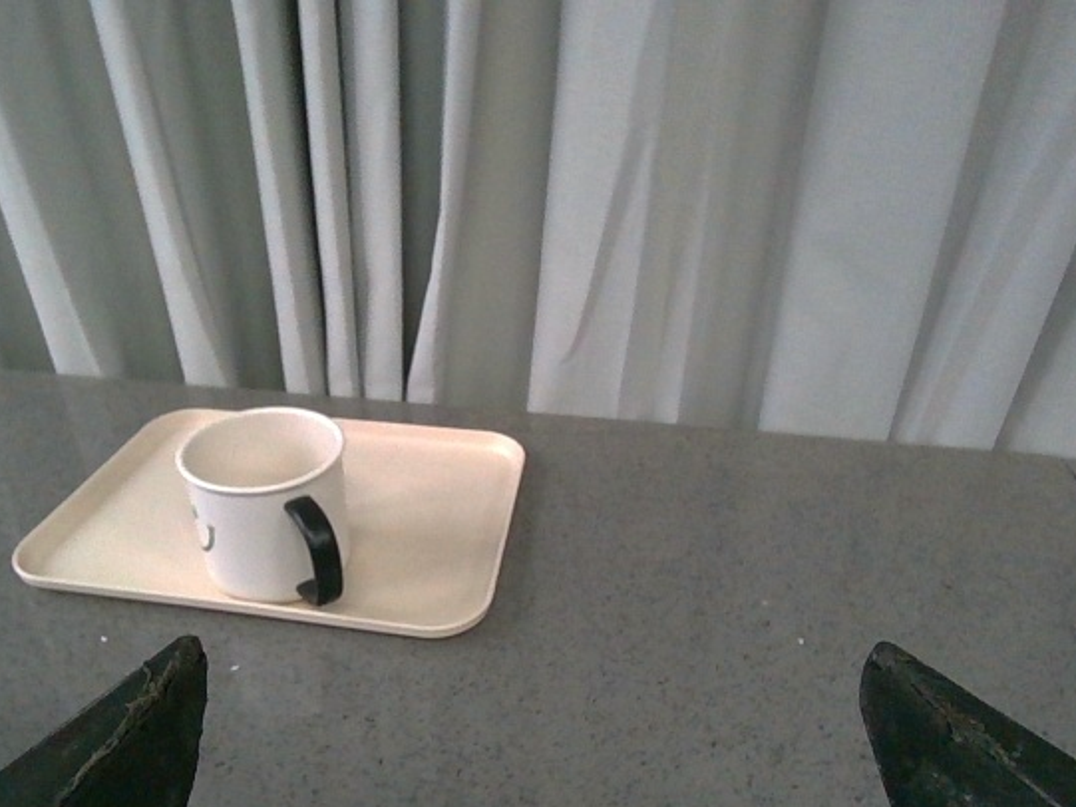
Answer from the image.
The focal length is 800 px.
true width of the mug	84 mm
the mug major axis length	118 mm
